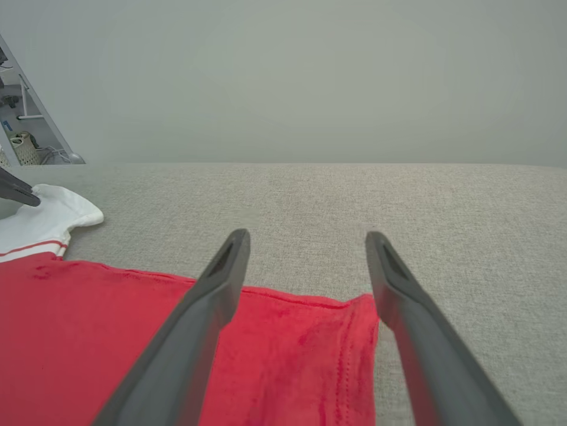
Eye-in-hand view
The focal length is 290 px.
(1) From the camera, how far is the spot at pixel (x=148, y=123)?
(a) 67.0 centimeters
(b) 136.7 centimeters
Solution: a
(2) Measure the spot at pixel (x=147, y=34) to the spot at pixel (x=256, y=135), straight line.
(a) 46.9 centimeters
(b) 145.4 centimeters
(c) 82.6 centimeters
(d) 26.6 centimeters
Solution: d
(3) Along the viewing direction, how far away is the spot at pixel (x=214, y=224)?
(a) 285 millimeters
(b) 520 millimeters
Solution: a
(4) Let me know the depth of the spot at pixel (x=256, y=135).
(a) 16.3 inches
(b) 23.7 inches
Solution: b
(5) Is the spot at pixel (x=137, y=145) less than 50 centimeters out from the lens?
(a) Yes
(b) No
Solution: b
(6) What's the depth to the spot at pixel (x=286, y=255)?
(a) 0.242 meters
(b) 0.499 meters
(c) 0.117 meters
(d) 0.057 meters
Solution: a
